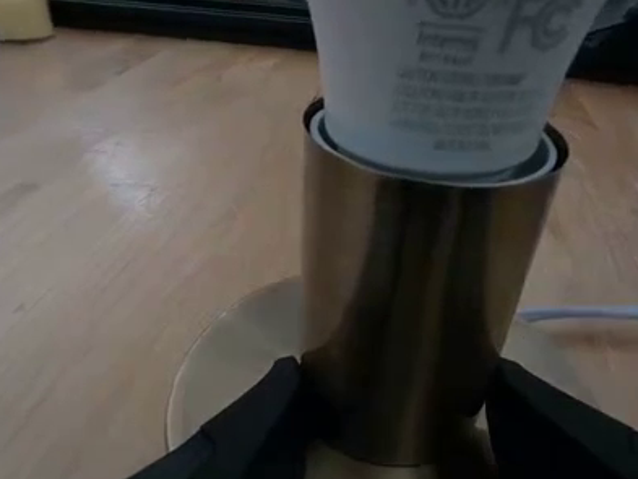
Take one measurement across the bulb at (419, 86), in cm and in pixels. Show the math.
Real size ≈ 3.0 cm
Edge pixels: (322, 86), (559, 86)
Size in pixels = 559 - 322 = 237 px
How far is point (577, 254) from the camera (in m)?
0.203
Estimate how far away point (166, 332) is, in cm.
15.4
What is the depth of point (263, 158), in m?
0.252
